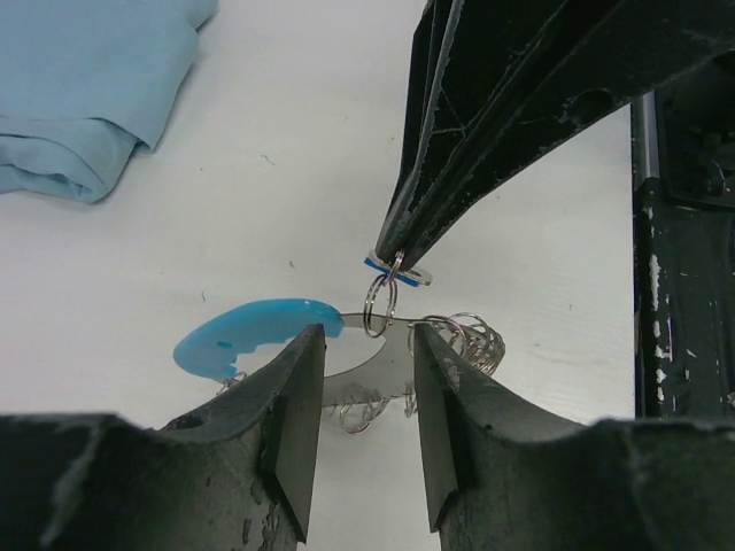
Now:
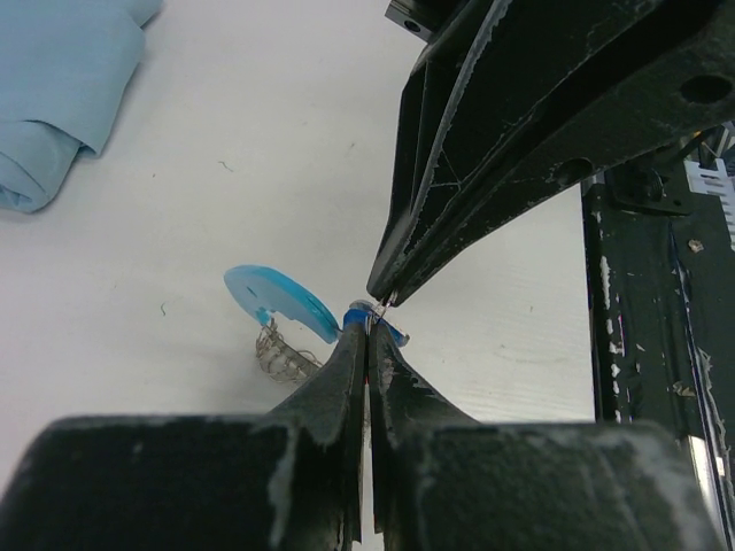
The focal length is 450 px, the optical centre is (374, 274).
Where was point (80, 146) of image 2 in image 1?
[137, 141]
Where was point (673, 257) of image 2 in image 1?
[733, 257]
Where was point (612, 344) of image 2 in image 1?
[659, 348]
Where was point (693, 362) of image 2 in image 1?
out of view
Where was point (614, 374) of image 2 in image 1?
[660, 380]
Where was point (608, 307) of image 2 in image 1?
[656, 308]
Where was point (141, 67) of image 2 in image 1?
[195, 67]
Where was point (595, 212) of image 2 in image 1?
[647, 208]
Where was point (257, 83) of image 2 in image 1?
[302, 79]
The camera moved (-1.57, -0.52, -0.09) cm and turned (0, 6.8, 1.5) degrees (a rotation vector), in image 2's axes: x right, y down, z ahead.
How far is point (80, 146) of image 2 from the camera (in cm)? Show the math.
Same point in image 1: (137, 141)
Lens distortion: small
With the camera's turn undone = (137, 141) rotated by (0, -6.8, -1.5) degrees = (60, 138)
Shift in x = 60 - 80 = -20 px
Pixels from centre = 60 - 374 = -314 px
Depth = (focal length × move right - pixels from centre × move ahead) / shift = (450 × (-1.57) - (-314) × (-0.09)) / (-20) = (-706.5 - 28.26) / (-20) = -734.76 / (-20) = 36.7 cm
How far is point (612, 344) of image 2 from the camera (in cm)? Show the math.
Same point in image 1: (659, 348)
Lens distortion: small
With the camera's turn undone = (659, 348) rotated by (0, -6.8, -1.5) degrees = (591, 337)
Shift in x = 591 - 612 = -21 px
Pixels from centre = 591 - 374 = 217 px
Depth = (focal length × move right - pixels from centre × move ahead) / shift = (450 × (-1.57) - 217 × (-0.09)) / (-21) = (-706.5 - (-19.53)) / (-21) = -686.97 / (-21) = 32.7 cm
